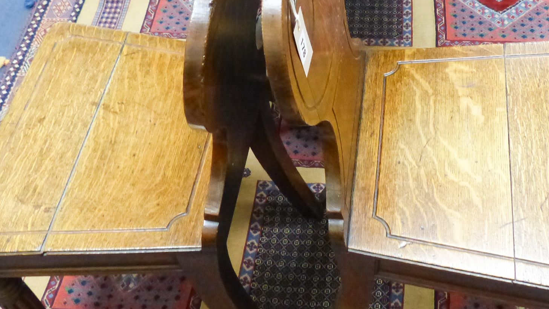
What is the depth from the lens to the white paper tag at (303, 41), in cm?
85.4
